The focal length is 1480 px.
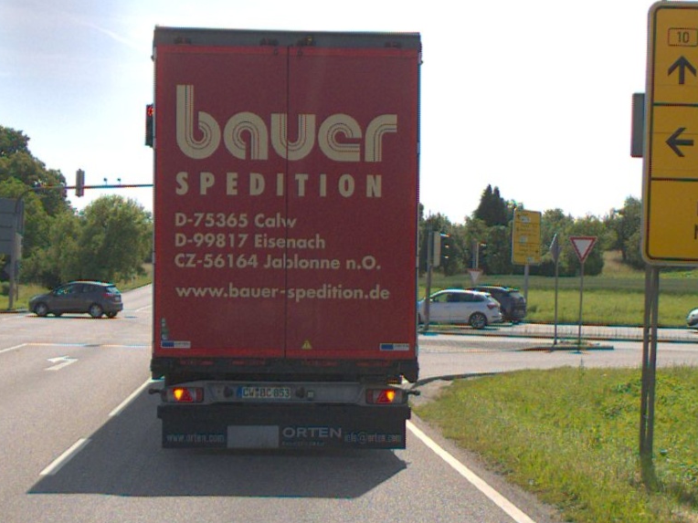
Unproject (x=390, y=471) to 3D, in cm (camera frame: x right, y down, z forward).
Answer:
(37, 178, 1310)

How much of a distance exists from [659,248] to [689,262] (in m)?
2.27

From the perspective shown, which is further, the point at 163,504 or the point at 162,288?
the point at 162,288

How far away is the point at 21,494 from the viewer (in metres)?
11.3

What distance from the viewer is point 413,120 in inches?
543

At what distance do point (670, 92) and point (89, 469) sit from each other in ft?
22.1

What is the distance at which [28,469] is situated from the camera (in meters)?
12.8

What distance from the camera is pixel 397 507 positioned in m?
10.9

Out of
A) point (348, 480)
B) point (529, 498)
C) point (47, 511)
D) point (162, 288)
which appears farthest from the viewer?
point (162, 288)

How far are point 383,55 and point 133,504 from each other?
518 cm

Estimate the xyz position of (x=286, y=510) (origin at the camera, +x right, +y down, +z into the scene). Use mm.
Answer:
(-454, 1713, 10594)

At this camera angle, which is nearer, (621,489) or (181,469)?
(621,489)

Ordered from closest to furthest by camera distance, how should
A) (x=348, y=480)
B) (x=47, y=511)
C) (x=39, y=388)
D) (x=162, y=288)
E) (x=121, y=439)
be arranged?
(x=47, y=511)
(x=348, y=480)
(x=162, y=288)
(x=121, y=439)
(x=39, y=388)

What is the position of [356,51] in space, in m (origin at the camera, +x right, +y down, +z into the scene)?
(0.07, -1.88, 13.92)

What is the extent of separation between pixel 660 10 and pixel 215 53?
4.51 meters

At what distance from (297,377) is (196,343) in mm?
2463

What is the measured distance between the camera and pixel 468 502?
11.2 metres

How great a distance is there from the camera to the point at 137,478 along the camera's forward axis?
12.2 m

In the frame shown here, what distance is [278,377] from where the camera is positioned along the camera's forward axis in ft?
52.7

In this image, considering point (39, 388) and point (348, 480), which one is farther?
point (39, 388)

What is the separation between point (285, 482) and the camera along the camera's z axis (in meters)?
12.1

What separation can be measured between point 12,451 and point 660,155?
6.96 m

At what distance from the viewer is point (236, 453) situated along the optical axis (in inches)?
555
